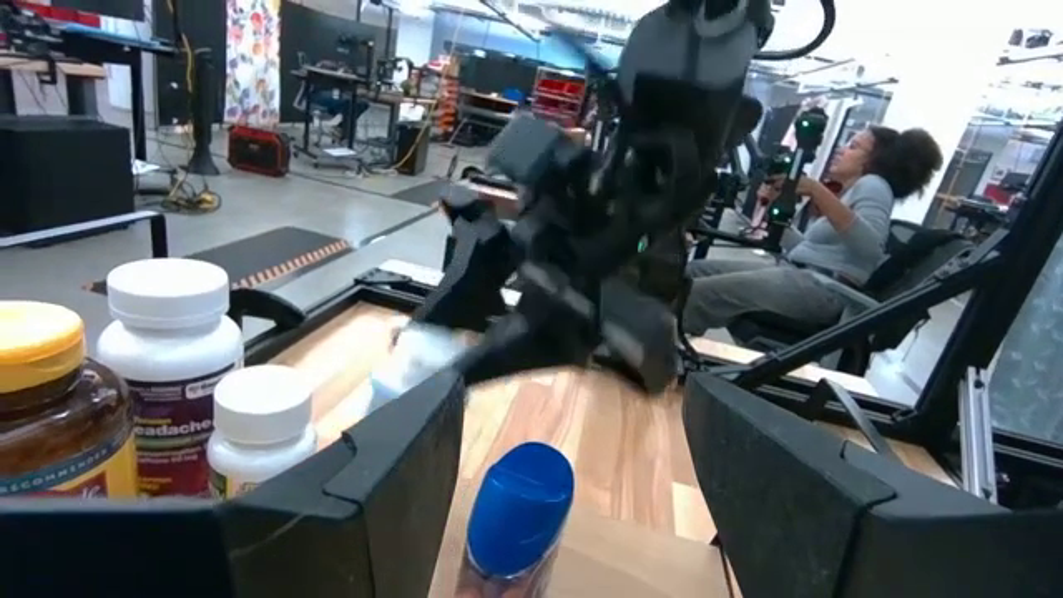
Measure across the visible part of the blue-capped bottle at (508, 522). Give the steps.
Actual size ≈ 3.8 cm
Endpoints: (473, 513), (559, 537)
Apparent size = √((559 - 473)² + (537 - 513)²) = 89 px
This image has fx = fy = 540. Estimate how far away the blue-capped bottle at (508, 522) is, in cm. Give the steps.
Distance = focal length × actual size / apparent size = 540 × 3.8 / 89 = 23.1 cm
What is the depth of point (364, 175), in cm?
520.6
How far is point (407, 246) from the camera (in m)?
3.537
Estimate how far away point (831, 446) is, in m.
0.072
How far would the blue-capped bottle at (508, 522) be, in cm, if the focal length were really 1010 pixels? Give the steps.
Distance = focal length × actual size / apparent size = 1010 × 3.8 / 89 = 43.1 cm
